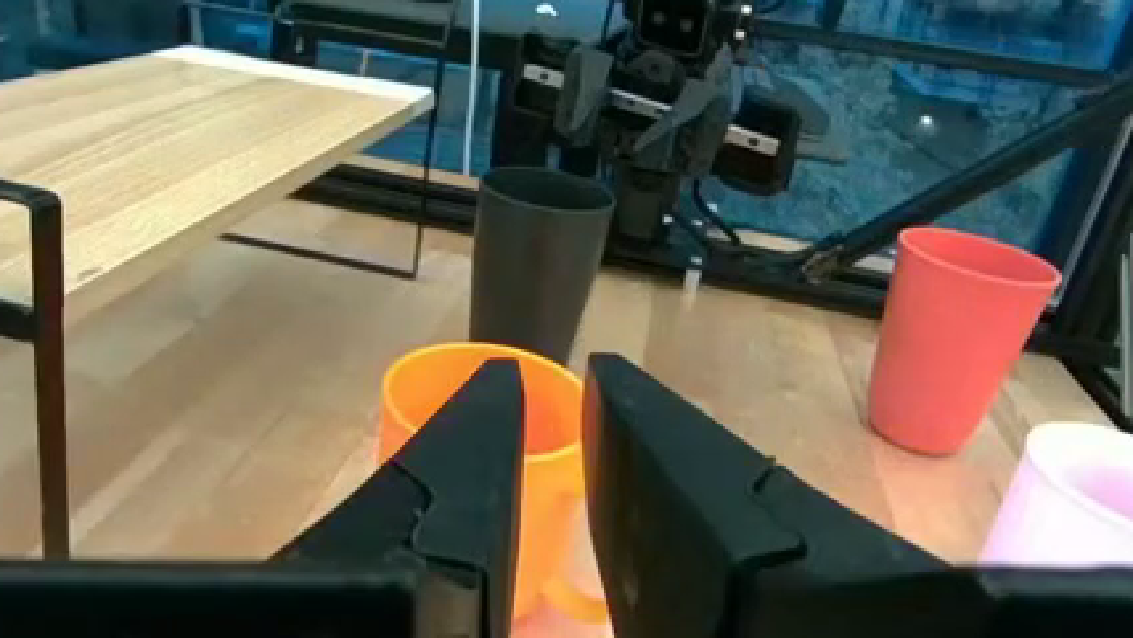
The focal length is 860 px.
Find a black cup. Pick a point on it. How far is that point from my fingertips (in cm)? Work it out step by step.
Where the fingertips would meet: pixel (555, 402), depth ≈ 11.0 cm
Black cup: pixel (541, 221), depth ≈ 45.7 cm
Ahead = object depth - fingertip depth = 45.7 - 11.0 = 34.7 cm
Right of the fingertips ≈ 2.5 cm
Down from the fingertips ≈ -3.6 cm
Total distance = √(ahead² + right² + down²) = √(34.7² + 2.5² + (-3.6)²) = 35.0 cm
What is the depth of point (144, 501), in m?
0.396
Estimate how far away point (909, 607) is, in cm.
3.9
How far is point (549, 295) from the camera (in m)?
0.476
